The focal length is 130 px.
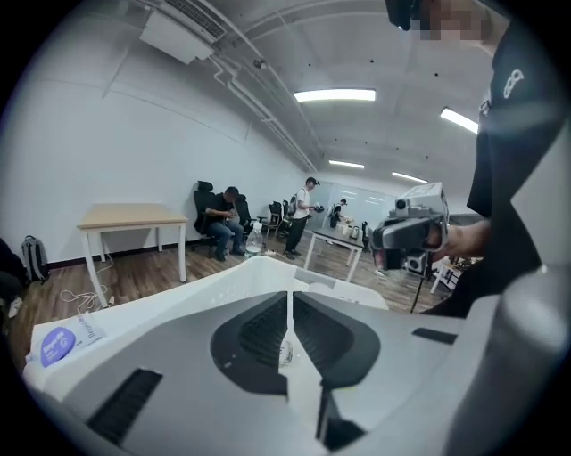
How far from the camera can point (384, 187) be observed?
4.407m

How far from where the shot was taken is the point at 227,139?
2.225m

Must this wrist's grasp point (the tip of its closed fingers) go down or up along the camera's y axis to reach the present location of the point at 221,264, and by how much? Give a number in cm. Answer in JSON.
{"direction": "down", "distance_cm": 51.2}

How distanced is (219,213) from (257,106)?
2140mm

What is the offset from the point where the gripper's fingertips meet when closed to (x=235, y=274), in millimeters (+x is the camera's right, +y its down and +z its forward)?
(-91, 22, 91)

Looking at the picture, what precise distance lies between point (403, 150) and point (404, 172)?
103.0 centimetres

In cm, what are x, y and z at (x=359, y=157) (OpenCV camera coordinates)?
(282.3, -281.1, 464.9)

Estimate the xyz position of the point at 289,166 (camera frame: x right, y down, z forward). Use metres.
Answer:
(0.050, -2.214, 4.586)

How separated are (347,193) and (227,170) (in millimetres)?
4457

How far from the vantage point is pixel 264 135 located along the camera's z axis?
10.066ft

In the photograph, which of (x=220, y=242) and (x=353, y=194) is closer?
(x=220, y=242)

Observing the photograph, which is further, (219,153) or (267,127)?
(267,127)

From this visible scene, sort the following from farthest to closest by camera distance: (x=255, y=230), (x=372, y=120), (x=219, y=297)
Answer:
(x=372, y=120) → (x=255, y=230) → (x=219, y=297)

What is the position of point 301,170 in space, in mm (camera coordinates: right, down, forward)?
(560, -2468, 5537)

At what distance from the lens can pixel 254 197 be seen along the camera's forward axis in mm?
3460

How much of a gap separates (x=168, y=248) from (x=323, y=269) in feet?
9.387

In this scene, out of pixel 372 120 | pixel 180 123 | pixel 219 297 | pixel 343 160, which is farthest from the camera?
pixel 343 160

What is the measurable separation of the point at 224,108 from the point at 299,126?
8.237 feet

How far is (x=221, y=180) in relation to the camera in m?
2.428

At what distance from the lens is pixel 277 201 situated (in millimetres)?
4172

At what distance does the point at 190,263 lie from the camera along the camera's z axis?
168.3 centimetres

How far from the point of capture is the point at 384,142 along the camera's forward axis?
129.54 inches

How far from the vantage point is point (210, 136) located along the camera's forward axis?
1.910 metres

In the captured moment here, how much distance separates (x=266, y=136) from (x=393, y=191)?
15.747 ft

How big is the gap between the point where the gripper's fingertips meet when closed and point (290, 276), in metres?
0.154

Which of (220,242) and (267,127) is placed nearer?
(220,242)

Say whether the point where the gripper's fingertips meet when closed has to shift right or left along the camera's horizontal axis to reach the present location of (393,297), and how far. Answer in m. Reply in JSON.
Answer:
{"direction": "right", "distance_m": 1.931}
